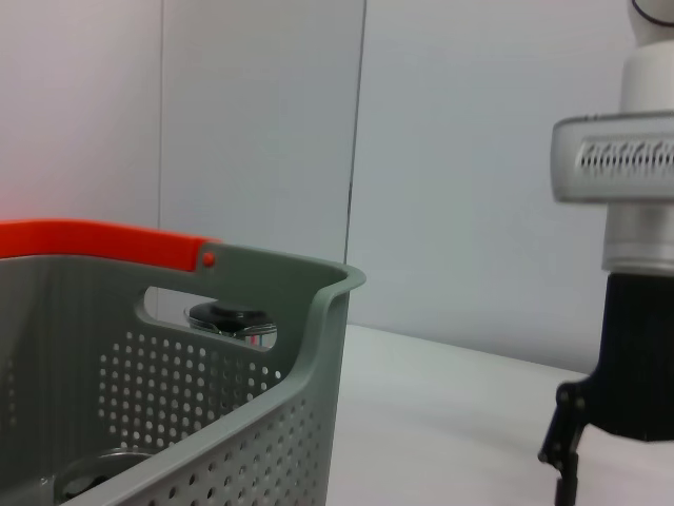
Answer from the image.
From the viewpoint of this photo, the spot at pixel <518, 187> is 31.9 in away.
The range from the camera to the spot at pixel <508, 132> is 31.6 in.
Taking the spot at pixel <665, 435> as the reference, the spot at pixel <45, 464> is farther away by 3.1 in.
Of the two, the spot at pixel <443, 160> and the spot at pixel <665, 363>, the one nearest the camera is the spot at pixel <665, 363>.
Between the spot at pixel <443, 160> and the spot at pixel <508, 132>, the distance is 3.4 in.
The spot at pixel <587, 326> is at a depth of 31.8 in.
